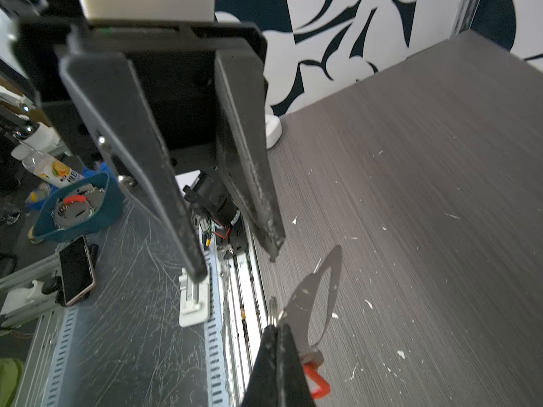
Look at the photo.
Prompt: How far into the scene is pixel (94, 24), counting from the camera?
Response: 9.4 centimeters

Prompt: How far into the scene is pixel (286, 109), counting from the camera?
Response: 74.1 centimeters

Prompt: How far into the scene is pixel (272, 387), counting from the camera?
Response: 6.0 centimeters

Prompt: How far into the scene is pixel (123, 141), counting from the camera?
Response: 7.6 centimeters

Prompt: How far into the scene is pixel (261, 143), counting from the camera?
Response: 9.3 centimeters

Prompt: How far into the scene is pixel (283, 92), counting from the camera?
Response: 69.5 centimeters

